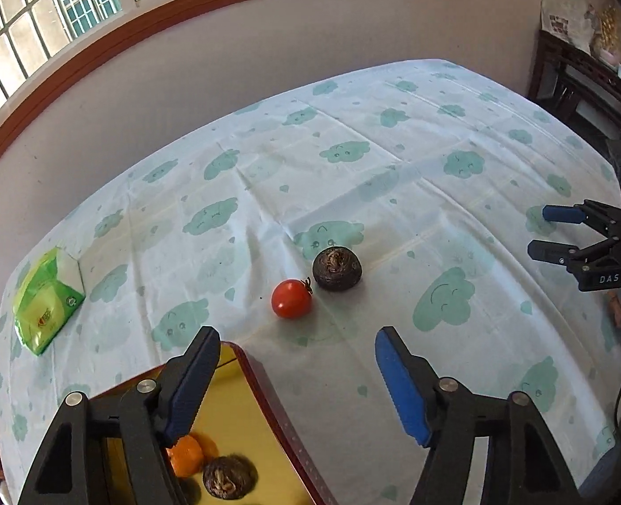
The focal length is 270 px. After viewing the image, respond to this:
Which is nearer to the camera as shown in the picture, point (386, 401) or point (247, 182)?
point (386, 401)

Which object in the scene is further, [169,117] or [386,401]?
[169,117]

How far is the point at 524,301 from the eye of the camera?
18.8 cm

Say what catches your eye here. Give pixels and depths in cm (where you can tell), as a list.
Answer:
- dark wrinkled fruit (336, 268): 21.1 cm
- gold toffee tin (276, 419)
- red tomato (292, 298): 20.2 cm
- dark cabinet (588, 87)
- green tissue pack (47, 302)

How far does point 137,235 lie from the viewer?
30.5cm

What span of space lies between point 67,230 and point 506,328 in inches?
25.66

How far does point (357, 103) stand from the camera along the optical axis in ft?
1.350

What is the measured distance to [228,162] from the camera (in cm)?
35.7

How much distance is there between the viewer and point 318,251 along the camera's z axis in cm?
25.0

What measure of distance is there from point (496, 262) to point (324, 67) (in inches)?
28.90

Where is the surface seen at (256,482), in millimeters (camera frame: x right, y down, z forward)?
(-37, 167, 142)

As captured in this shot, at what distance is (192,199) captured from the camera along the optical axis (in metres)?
0.324

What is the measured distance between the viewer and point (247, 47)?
53.9cm

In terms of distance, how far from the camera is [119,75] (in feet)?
1.383

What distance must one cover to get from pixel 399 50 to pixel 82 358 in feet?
3.707

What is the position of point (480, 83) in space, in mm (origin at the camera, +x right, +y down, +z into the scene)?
(404, -399, 457)

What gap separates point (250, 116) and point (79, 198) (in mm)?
557

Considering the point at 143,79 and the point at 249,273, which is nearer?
the point at 249,273
